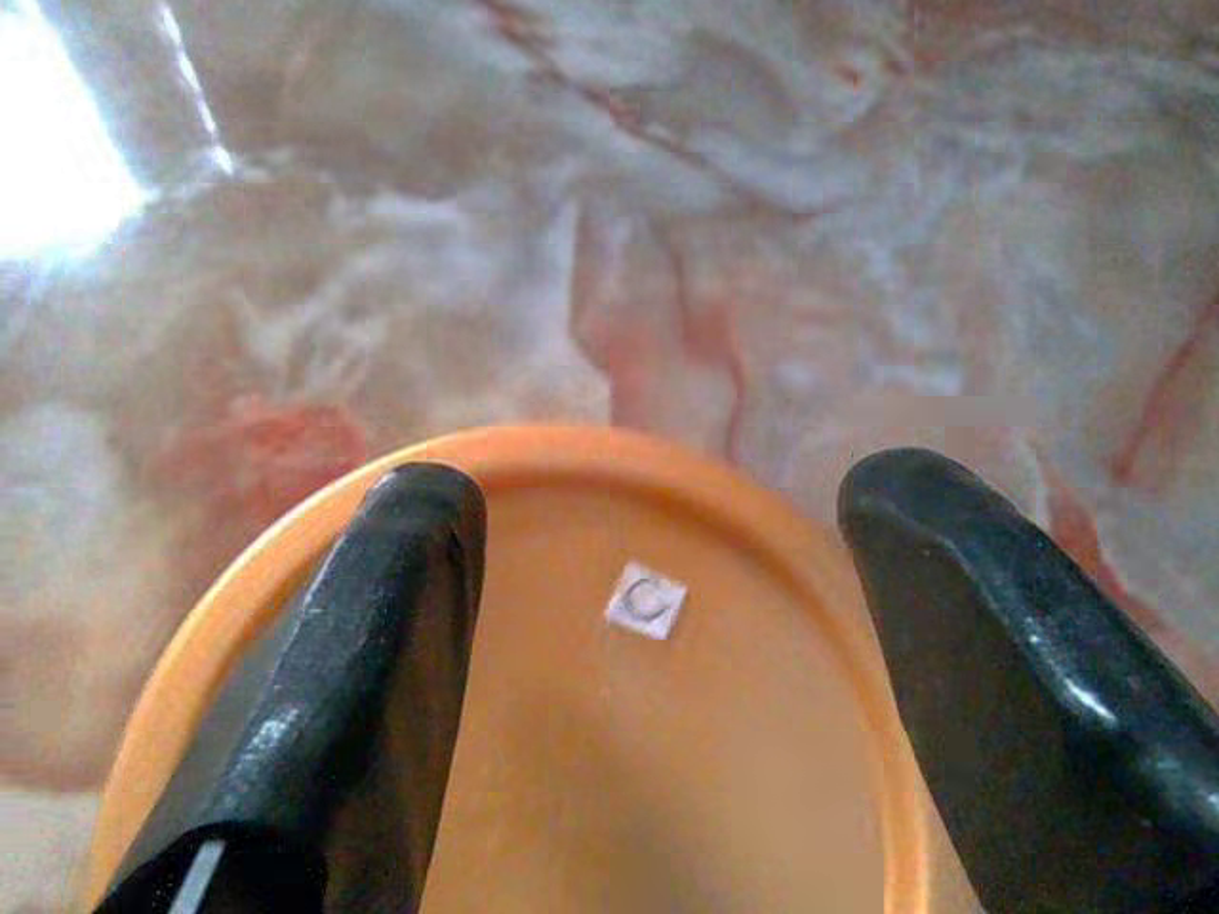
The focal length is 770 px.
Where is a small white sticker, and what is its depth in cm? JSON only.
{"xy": [648, 600], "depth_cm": 13.9}
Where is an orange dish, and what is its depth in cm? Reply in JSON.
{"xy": [667, 743], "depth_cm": 13.1}
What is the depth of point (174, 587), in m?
0.172
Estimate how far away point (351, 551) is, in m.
0.074
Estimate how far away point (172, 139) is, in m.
0.234
